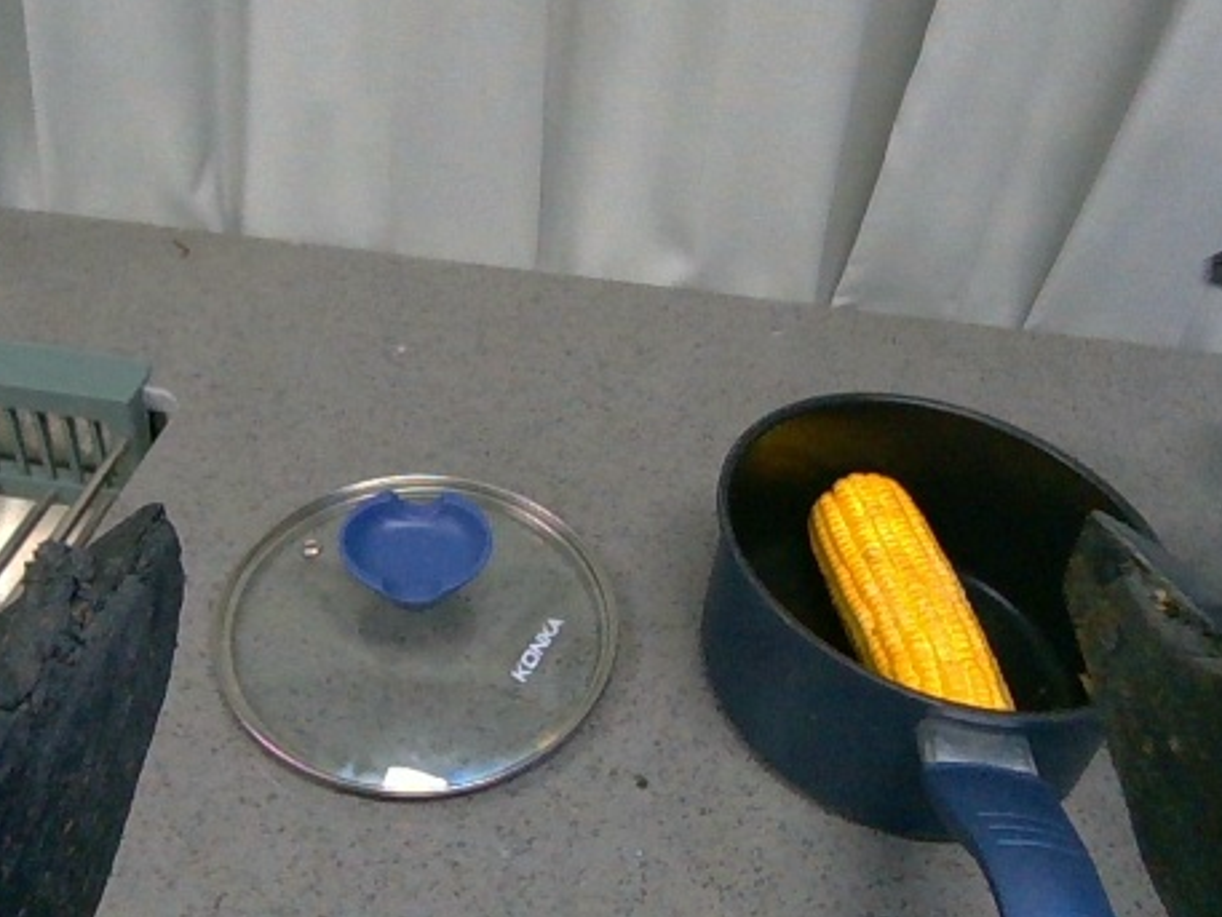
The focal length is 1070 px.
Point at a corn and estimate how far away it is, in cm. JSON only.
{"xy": [902, 602], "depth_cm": 40.0}
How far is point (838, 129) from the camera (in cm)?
63.3
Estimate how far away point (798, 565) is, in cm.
48.2
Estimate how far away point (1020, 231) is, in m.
0.669
